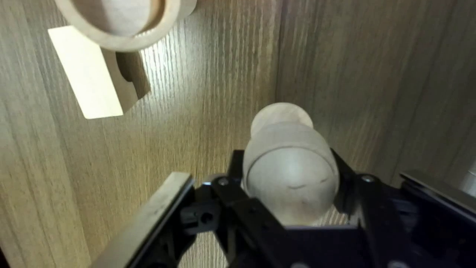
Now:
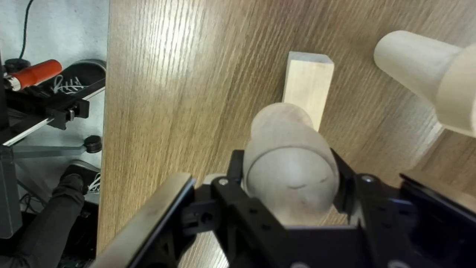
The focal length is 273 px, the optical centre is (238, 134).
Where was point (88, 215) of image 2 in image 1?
hidden
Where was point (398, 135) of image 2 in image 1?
[231, 87]
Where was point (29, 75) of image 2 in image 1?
out of view
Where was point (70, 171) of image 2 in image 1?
hidden
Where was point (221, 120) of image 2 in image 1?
[53, 116]
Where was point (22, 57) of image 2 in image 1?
out of view
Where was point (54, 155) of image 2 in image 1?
hidden
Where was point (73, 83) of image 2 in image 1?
hidden
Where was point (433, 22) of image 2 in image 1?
out of view
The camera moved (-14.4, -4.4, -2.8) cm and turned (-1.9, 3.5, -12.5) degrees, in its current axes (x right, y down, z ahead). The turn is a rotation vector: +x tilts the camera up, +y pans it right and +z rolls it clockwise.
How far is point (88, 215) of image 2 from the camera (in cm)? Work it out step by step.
Match in image 1: hidden, so can't triangulate
Depth by eye ≈ 125.5 cm
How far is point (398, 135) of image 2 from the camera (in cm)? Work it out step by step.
Match in image 1: (231, 87)
Lens distortion: small
Corrected for the turn = (231, 87) rotated by (1.9, -3.5, 12.5) degrees = (226, 75)
Shift in x = 226 - 398 = -172 px
Pixels from centre = 226 - 238 = -12 px
Depth = (focal length · move right - pixels from centre · move ahead) / shift = (273 · (-14.4) - (-12) · (-2.8)) / (-172) = (-3931.2 - 33.6) / (-172) = -3964.8 / (-172) = 23.1 cm
